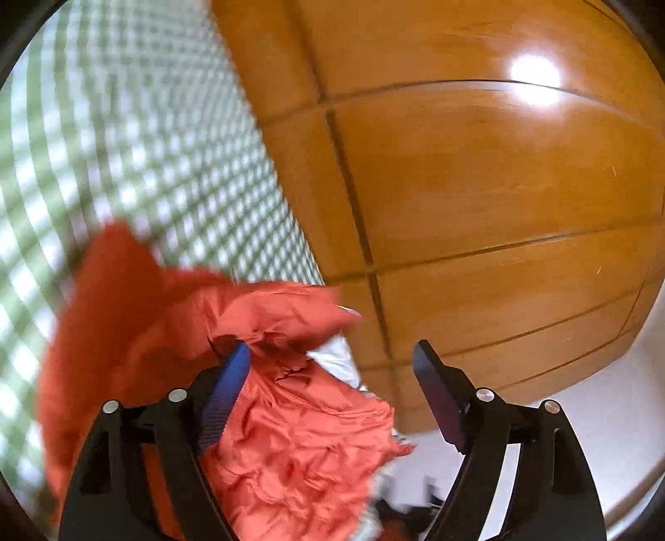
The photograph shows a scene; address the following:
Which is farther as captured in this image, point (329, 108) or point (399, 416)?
point (399, 416)

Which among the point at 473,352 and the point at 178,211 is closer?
the point at 178,211

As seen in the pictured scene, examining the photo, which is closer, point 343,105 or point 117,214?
point 117,214

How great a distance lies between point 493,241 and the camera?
1.756ft

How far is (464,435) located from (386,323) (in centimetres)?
65.5

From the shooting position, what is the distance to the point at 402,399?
939mm

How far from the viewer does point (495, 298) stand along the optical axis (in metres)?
0.622

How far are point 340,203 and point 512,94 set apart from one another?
47.7 cm

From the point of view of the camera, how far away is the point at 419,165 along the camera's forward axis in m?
0.463

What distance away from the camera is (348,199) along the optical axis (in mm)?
520

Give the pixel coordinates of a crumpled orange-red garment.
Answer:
(291, 415)

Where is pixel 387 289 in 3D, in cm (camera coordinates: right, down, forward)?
(14.5, 2.8, 63.9)

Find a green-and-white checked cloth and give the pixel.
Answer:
[124,146]

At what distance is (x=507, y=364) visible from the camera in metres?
0.778

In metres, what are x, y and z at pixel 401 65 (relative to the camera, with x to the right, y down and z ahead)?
(0.136, -0.402, 0.345)

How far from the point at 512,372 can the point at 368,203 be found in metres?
0.909

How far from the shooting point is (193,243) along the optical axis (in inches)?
9.45

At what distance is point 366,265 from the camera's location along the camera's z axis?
607mm

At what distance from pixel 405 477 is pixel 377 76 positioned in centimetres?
166.2
